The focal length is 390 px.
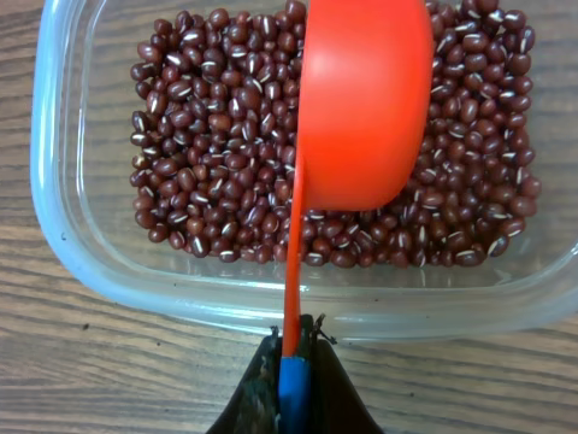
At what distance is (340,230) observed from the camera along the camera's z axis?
13.1 centimetres

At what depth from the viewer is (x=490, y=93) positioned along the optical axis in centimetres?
12.8

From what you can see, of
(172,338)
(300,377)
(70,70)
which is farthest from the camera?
(172,338)

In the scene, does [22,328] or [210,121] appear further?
[22,328]

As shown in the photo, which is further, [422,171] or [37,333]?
[37,333]

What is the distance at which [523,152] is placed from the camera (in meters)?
0.121

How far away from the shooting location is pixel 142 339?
0.596ft

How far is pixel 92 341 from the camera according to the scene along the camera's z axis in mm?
188

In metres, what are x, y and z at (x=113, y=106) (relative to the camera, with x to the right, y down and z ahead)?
(-0.085, -0.054, 0.194)

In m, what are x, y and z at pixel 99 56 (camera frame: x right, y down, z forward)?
(-0.094, -0.080, 0.198)

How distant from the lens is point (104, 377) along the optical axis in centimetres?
18.5

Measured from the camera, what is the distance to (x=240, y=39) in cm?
13.8

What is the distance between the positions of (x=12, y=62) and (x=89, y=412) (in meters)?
0.181

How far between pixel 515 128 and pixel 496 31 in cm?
3.2

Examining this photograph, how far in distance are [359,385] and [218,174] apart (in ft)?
0.332

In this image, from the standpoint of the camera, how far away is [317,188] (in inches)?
4.00

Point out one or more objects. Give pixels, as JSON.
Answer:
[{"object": "scoop", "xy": [361, 101]}]

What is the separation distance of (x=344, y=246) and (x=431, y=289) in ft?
0.156
